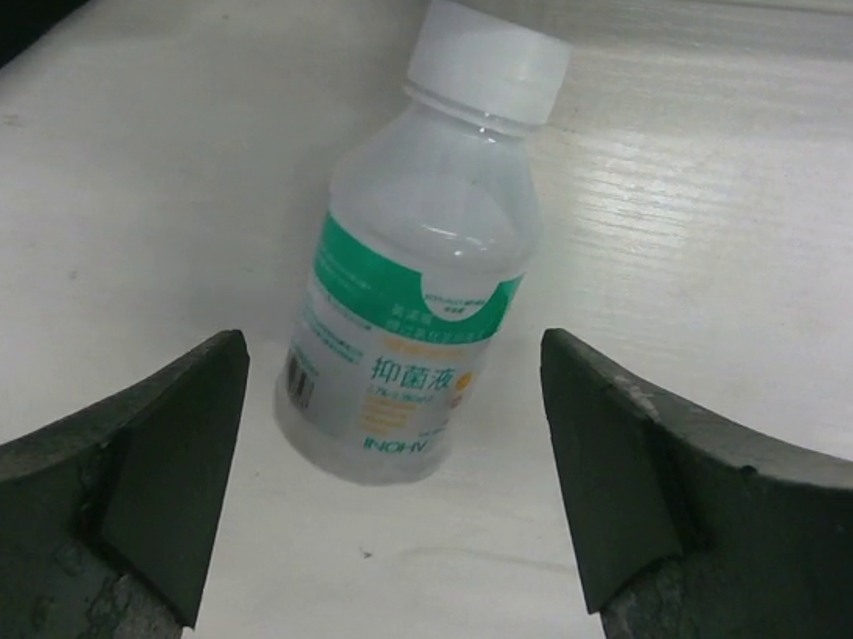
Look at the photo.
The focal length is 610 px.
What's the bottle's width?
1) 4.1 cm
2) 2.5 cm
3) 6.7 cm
1)
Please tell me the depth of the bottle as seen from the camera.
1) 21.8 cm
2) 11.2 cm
2)
